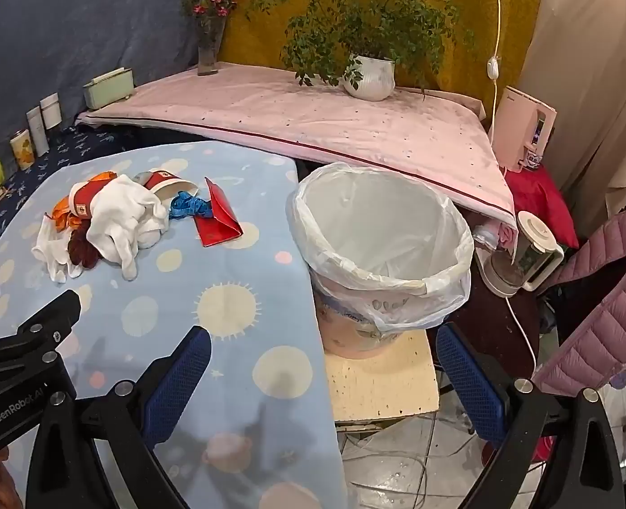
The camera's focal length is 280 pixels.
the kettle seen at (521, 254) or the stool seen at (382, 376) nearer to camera That's the stool.
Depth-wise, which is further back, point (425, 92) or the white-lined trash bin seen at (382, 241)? The farther one is point (425, 92).
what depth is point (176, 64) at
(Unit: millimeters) About 989 mm.
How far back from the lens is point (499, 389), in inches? About 2.4 in.
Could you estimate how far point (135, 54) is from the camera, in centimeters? Point (135, 54) sits about 77.2 cm away.
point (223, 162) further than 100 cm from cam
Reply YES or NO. NO
